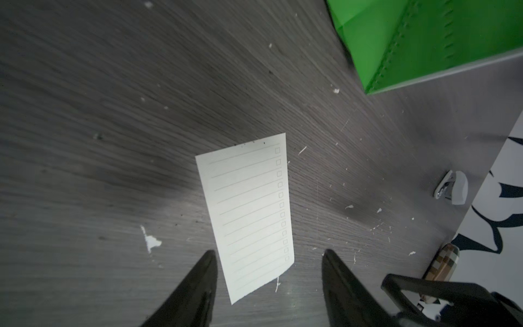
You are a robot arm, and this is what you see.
If you want to line up with the lined receipt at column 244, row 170, is it a left or a right move?
Answer:
left
Still short of the lined receipt after the jaws advance 0.1 m straight ahead?
Answer:
no
In the wrist camera's image, what's the vertical gap between the lined receipt and the gripper's pointing direction? Answer in m.
Answer:
up: 0.019 m
